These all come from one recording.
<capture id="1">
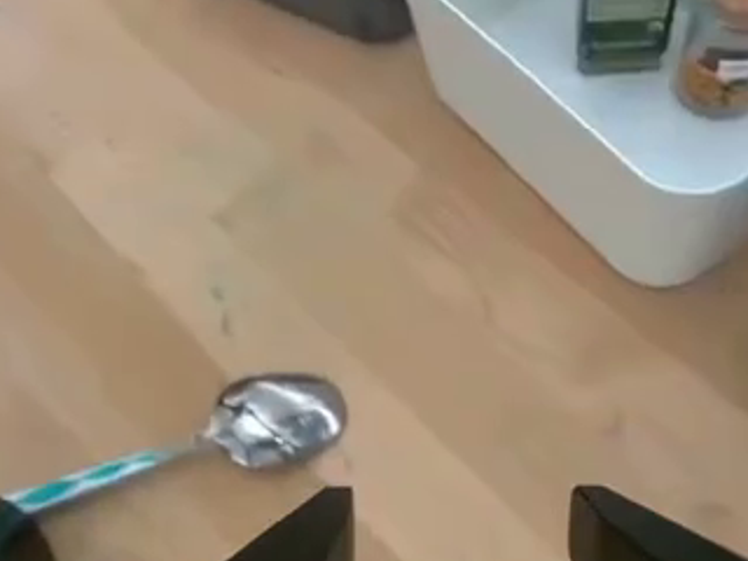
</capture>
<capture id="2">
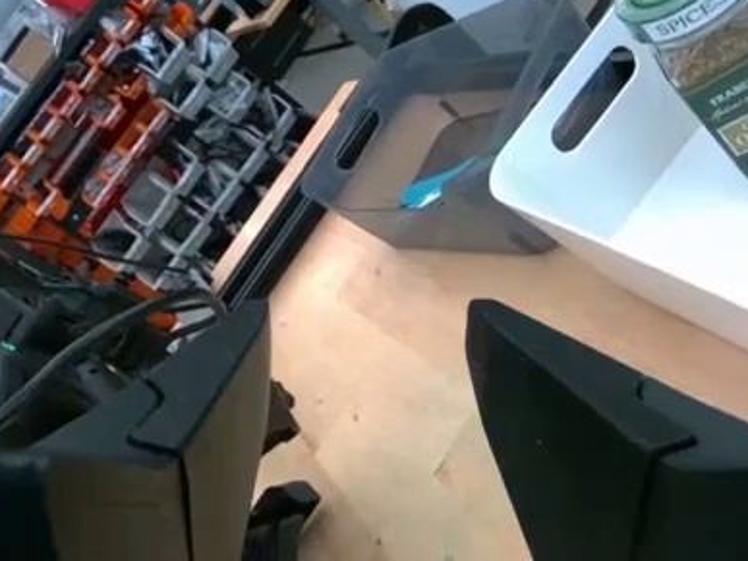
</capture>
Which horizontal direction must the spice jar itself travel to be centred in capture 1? Left.
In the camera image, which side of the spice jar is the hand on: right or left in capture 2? Left.
